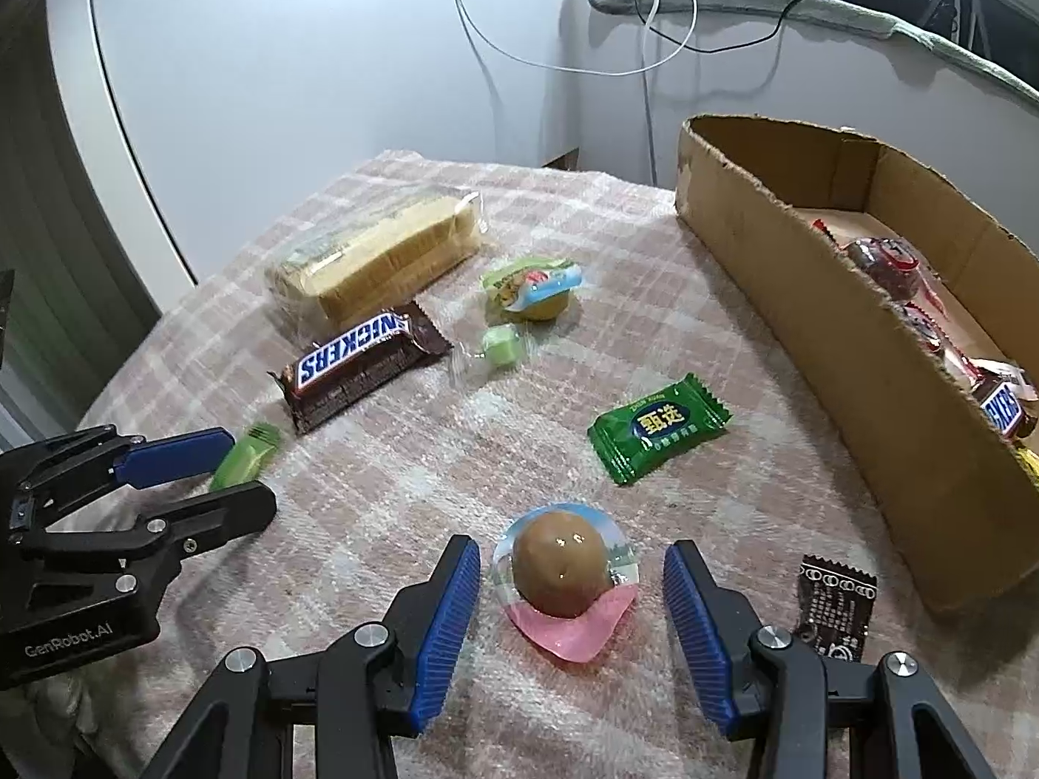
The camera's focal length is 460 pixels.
Q: Looking at the green candy at (632, 437), how wide is it?
A: 0.9 inches.
Q: The green candy at (632, 437) is how far from the camera?
A: 5.8 inches.
